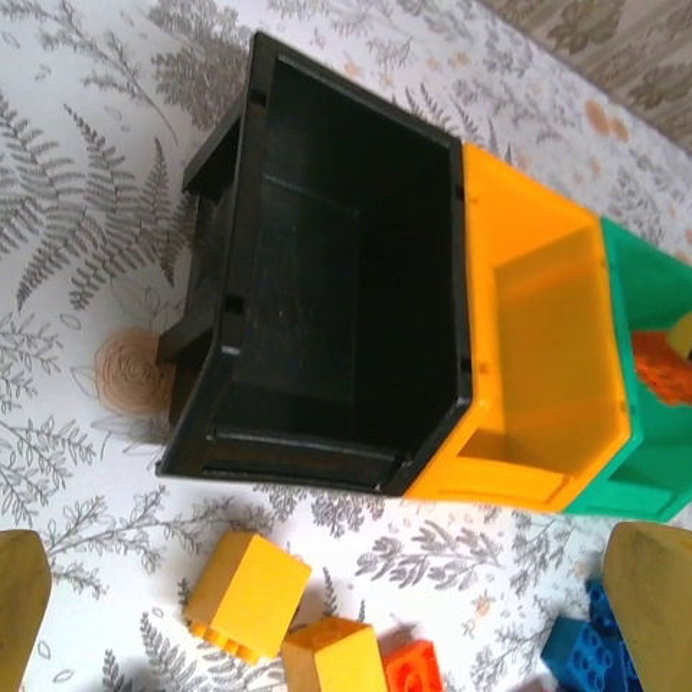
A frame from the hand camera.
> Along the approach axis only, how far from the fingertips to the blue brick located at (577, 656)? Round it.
0.15 m.
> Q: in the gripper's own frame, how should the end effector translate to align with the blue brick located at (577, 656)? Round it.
Right by 0.15 m, down by 0.24 m.
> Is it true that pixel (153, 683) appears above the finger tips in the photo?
No.
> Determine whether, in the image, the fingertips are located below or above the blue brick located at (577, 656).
Above.
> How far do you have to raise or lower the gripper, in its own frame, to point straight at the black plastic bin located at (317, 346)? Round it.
Down by 0.06 m.
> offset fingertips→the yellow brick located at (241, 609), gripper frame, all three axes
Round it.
Left by 0.03 m, down by 0.12 m, forward by 0.08 m.
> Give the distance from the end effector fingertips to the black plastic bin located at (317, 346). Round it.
0.21 m.
